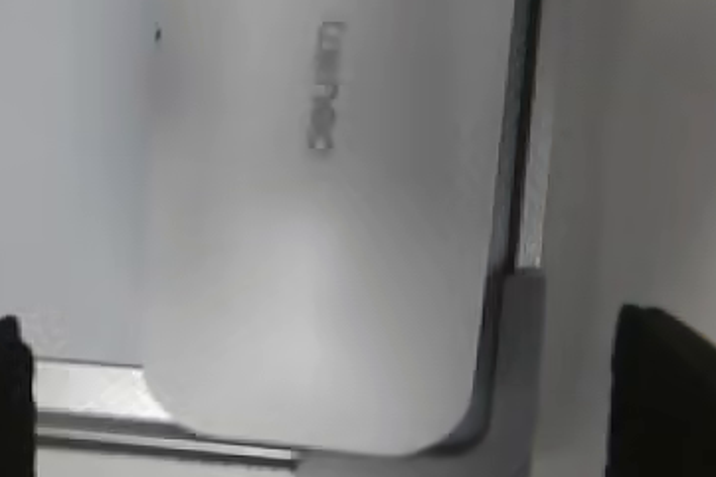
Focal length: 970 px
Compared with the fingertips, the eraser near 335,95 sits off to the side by 5 mm to the right.
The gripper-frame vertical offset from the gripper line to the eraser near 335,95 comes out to 12 mm up.
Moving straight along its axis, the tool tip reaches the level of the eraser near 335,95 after 70 mm.
